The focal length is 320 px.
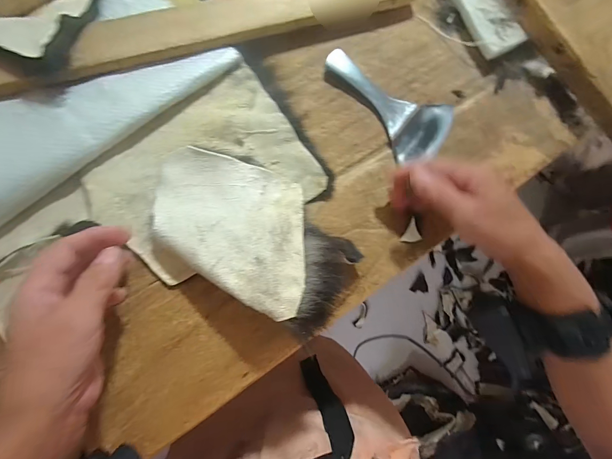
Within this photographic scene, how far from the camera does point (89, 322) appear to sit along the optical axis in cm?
19.2

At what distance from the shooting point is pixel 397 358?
124.7cm

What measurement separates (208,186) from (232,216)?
3.5cm

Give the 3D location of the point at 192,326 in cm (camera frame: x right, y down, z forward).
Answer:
(-9.8, 8.3, 27.7)

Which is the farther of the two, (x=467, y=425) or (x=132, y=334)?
(x=467, y=425)

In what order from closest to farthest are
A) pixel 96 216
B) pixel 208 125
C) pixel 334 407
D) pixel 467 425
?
pixel 96 216 < pixel 208 125 < pixel 334 407 < pixel 467 425

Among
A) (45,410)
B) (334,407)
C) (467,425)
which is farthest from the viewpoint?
(467,425)

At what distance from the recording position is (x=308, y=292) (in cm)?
24.5

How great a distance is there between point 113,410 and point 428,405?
125.1 centimetres

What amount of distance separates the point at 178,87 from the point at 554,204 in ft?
5.43

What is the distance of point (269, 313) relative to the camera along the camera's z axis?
242 mm

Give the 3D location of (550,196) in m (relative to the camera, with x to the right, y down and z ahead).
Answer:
(1.080, -0.145, 1.424)

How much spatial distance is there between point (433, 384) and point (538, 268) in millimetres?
1166

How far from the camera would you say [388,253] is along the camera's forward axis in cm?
30.8

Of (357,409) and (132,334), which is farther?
(357,409)

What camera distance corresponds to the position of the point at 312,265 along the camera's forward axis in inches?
9.88

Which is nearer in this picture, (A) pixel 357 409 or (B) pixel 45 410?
(B) pixel 45 410

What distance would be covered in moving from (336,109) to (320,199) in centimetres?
9.4

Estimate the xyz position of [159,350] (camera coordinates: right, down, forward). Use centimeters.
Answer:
(-12.3, 10.2, 27.1)

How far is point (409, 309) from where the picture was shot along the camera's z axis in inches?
51.06

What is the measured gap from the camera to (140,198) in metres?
0.28

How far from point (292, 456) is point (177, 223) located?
0.27m

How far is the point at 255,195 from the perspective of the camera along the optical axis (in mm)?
286
